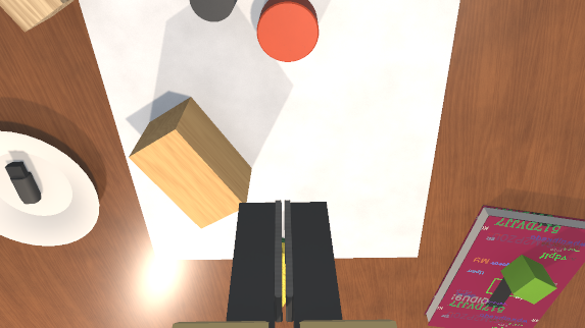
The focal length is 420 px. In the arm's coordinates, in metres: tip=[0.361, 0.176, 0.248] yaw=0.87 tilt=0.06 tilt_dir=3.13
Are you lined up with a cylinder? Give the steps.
Cylinder: pixel (288, 28)
Going straight down, the gripper lands at: (290, 22)
Offset right in the picture ≈ -0.002 m
Offset up in the picture ≈ -0.004 m
Picture right, in the arm's axes = (cos(yaw), sin(yaw)) = (cos(0.87), sin(0.87)) = (0.645, 0.764)
Picture up, in the arm's axes = (-sin(yaw), cos(yaw)) = (-0.764, 0.645)
Move = offset right × picture right + offset up × picture up = -0.002 × (0.645, 0.764) + (-0.004) × (-0.764, 0.645) = (0.002, -0.004) m
New position = tip + move = (0.361, 0.176) + (0.002, -0.004) = (0.363, 0.172) m
Length of the move = √(0.002² + (-0.004)²) = 0.004 m
Lined up (within 0.02 m)? 0.004 < 0.02, so yes
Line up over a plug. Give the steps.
Plug: pixel (23, 182)
Going straight down, the gripper lands at: (290, 22)
Offset right in the picture ≈ -0.267 m
Offset up in the picture ≈ -0.168 m
Picture right, in the arm's axes = (cos(yaw), sin(yaw)) = (cos(0.87), sin(0.87)) = (0.645, 0.764)
Picture up, in the arm's axes = (-sin(yaw), cos(yaw)) = (-0.764, 0.645)
Move = offset right × picture right + offset up × picture up = -0.267 × (0.645, 0.764) + (-0.168) × (-0.764, 0.645) = (-0.044, -0.312) m
New position = tip + move = (0.361, 0.176) + (-0.044, -0.312) = (0.317, -0.136) m
Length of the move = √((-0.044)² + (-0.312)²) = 0.315 m
Lined up to begin with (within 0.02 m)? 0.315 ≥ 0.02, so no
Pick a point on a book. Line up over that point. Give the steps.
Book: pixel (494, 249)
Going straight down, the gripper lands at: (290, 22)
Offset right in the picture ≈ 0.217 m
Offset up in the picture ≈ -0.251 m
Picture right, in the arm's axes = (cos(yaw), sin(yaw)) = (cos(0.87), sin(0.87)) = (0.645, 0.764)
Picture up, in the arm's axes = (-sin(yaw), cos(yaw)) = (-0.764, 0.645)
Move = offset right × picture right + offset up × picture up = 0.217 × (0.645, 0.764) + (-0.251) × (-0.764, 0.645) = (0.332, 0.004) m
New position = tip + move = (0.361, 0.176) + (0.332, 0.004) = (0.693, 0.180) m
Length of the move = √(0.332² + 0.004²) = 0.332 m
Lined up to begin with (within 0.02 m)? 0.332 ≥ 0.02, so no
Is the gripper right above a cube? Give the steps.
Cube: pixel (528, 279)
Going straight down, the gripper lands at: (290, 22)
Offset right in the picture ≈ 0.243 m
Offset up in the picture ≈ -0.265 m
Picture right, in the arm's axes = (cos(yaw), sin(yaw)) = (cos(0.87), sin(0.87)) = (0.645, 0.764)
Picture up, in the arm's axes = (-sin(yaw), cos(yaw)) = (-0.764, 0.645)
Move = offset right × picture right + offset up × picture up = 0.243 × (0.645, 0.764) + (-0.265) × (-0.764, 0.645) = (0.359, 0.015) m
New position = tip + move = (0.361, 0.176) + (0.359, 0.015) = (0.720, 0.191) m
Length of the move = √(0.359² + 0.015²) = 0.359 m
Lined up (within 0.02 m)? 0.359 ≥ 0.02, so no
